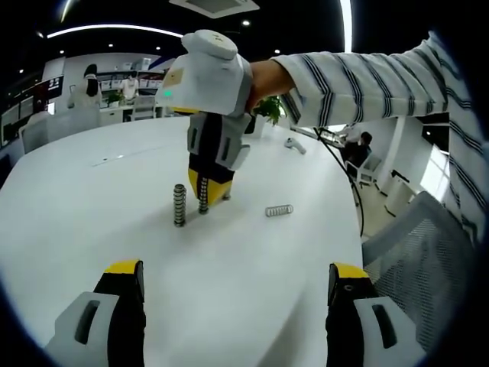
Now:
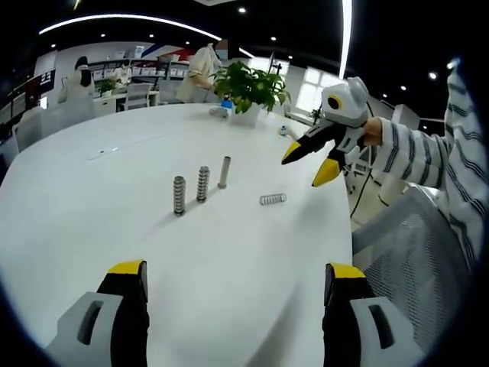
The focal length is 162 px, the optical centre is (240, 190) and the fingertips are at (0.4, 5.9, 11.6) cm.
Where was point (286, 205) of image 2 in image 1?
[292, 216]
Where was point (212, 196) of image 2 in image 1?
[215, 207]
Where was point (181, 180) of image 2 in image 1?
[182, 188]
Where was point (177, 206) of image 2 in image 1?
[177, 216]
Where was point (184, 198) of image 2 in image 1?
[185, 208]
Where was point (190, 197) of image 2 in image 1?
[192, 208]
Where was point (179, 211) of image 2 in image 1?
[180, 221]
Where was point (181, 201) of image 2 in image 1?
[181, 211]
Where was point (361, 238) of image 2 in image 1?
[371, 248]
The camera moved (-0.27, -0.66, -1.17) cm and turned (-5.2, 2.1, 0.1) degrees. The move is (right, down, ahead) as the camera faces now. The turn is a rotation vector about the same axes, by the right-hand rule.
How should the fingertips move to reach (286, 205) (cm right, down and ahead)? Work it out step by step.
Match in image 1: (292, 216)
Lens distortion: small
With the camera's turn undone = (292, 216) rotated by (5.2, -2.1, -0.1) degrees = (285, 201)
Parallax in y = 201 - 205 = -4 px, too small to triangulate
Depth ≈ 29.1 cm
Right of the camera ≈ 8.4 cm
Down from the camera ≈ 2.8 cm
Offset = (right, down, depth) - fingertips = (8.4, 2.8, 29.1) - (0.4, 5.9, 11.6) = (8.0, -3.1, 17.5) cm
Between the fingers? no
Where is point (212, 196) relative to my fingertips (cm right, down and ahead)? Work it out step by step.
Match in image 1: (215, 207)
Lens distortion: small
With the camera's turn undone = (215, 207) rotated by (5.2, -2.1, -0.1) degrees = (209, 192)
Parallax in y = 192 - 196 = -4 px, too small to triangulate
Depth ≈ 26.7 cm
Right of the camera = (x - centre x) · depth / focal length = (212 - 240) · 26.7 / 162 = -4.6 cm
Down from the camera = (y - centre y) · depth / focal length = (196 - 190) · 26.7 / 162 = 1.0 cm
Offset = (right, down, depth) - fingertips = (-4.6, 1.0, 26.7) - (0.4, 5.9, 11.6) = (-5.0, -4.9, 15.1) cm
Between the fingers? no
